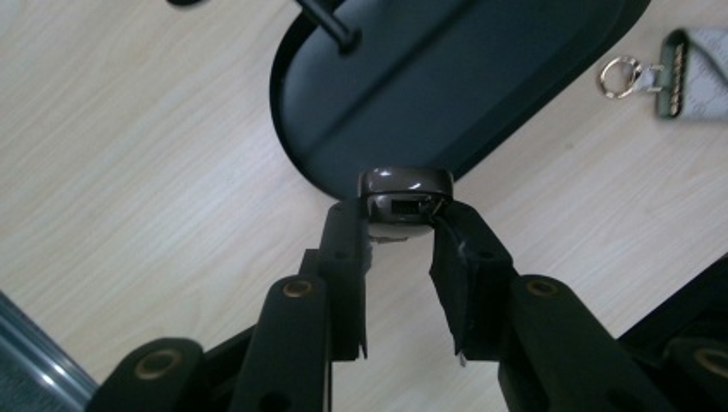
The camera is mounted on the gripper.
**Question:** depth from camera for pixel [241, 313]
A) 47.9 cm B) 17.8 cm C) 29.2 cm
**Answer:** C

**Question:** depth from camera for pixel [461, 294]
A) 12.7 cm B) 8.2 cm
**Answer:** B

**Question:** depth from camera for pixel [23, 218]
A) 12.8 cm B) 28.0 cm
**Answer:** B

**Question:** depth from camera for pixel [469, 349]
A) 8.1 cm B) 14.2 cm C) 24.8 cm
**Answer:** A

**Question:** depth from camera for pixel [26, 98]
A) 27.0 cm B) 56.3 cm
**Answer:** A

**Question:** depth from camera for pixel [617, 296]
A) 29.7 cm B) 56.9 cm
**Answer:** A

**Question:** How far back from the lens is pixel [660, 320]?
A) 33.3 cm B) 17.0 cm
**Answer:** A

